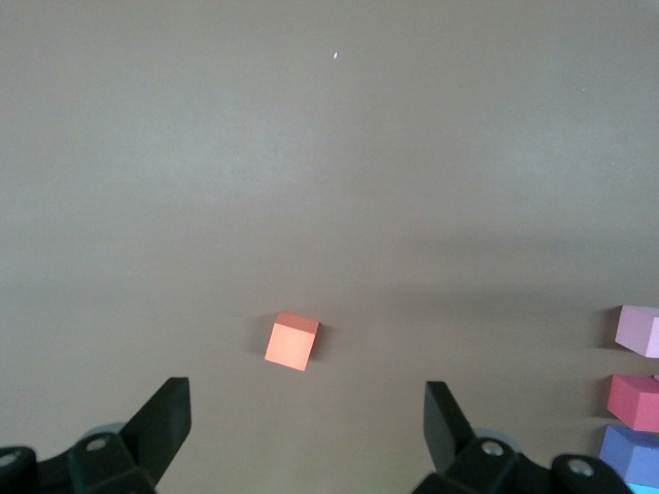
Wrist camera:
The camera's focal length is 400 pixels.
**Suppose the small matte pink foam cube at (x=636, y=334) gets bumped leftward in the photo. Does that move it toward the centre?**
yes

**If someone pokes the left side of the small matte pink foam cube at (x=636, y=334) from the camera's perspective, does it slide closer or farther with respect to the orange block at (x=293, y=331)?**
farther

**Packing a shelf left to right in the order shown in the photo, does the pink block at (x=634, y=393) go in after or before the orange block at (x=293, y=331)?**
after

